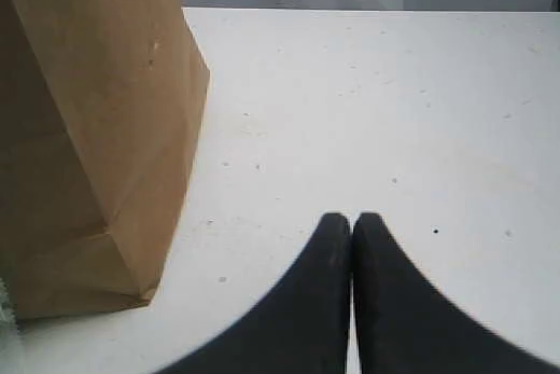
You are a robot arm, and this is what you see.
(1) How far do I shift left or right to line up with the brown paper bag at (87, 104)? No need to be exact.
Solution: Roughly 0.12 m to the left.
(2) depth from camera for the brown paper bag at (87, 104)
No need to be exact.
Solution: The brown paper bag at (87, 104) sits about 0.25 m away.
